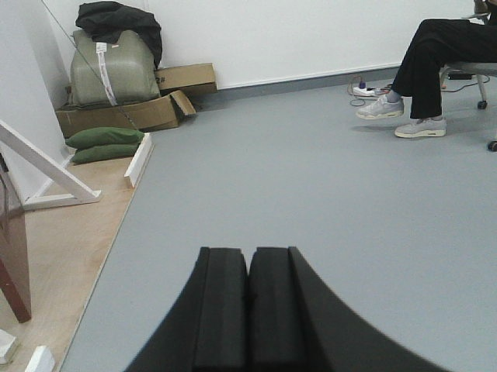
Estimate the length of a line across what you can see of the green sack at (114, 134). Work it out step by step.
Physical size ≈ 47.5 cm
Edge pixels: (66, 140), (142, 132)
Size in pixels = √((142 − 66)² + (140 − 132)²) = 76 px
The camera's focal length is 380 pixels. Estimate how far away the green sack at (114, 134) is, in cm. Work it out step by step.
Depth = focal length × physical size ÷ size in pixels = 380 × 47.5 ÷ 76 = 237.5 cm
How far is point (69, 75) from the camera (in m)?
3.301
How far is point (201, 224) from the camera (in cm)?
174.7
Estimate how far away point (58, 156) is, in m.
2.459
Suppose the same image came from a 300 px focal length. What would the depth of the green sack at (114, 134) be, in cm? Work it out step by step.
Depth = focal length × physical size ÷ size in pixels = 300 × 47.5 ÷ 76 = 187.5 cm
